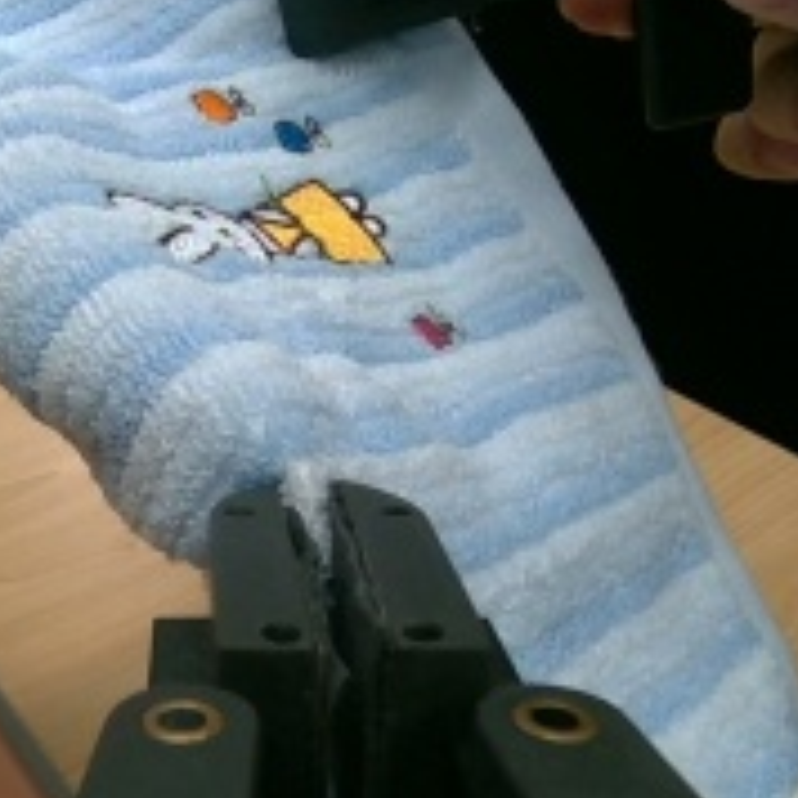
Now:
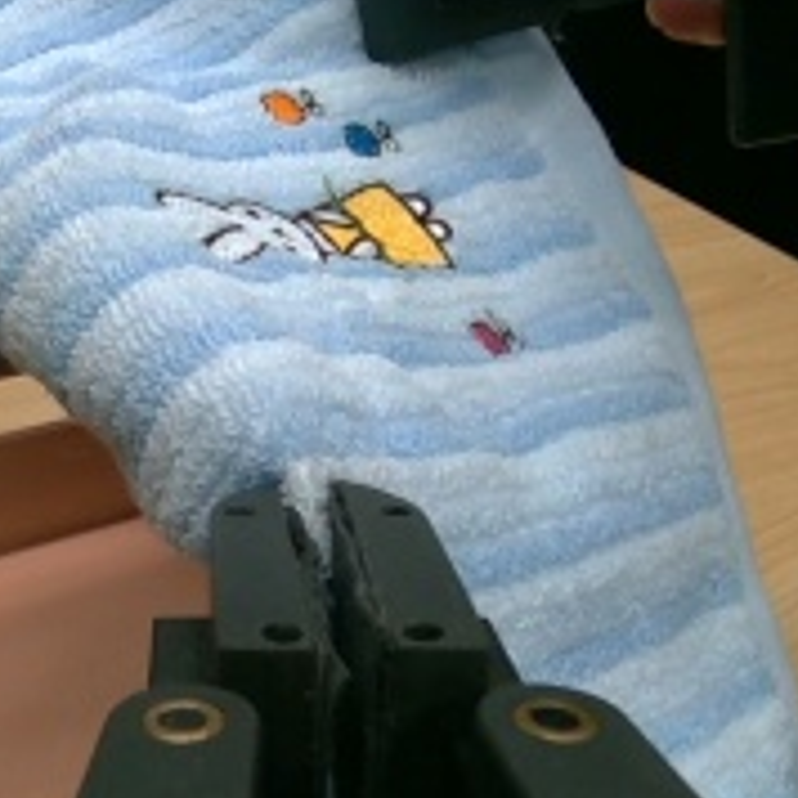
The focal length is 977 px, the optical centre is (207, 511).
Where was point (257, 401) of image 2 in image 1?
moved
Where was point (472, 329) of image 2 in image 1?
moved
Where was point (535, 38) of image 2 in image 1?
moved
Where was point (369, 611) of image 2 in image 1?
on the gripper
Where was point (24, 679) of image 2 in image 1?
out of view
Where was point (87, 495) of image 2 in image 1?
out of view
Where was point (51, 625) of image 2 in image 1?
out of view
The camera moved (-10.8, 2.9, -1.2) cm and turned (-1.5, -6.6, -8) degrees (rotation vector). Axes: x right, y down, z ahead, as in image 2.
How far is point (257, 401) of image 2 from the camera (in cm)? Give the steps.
In image 1: it moved, so can't triangulate
Depth by eye ≈ 11.9 cm
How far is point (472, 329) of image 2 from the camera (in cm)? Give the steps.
In image 1: it moved, so can't triangulate
Depth by eye ≈ 16.5 cm
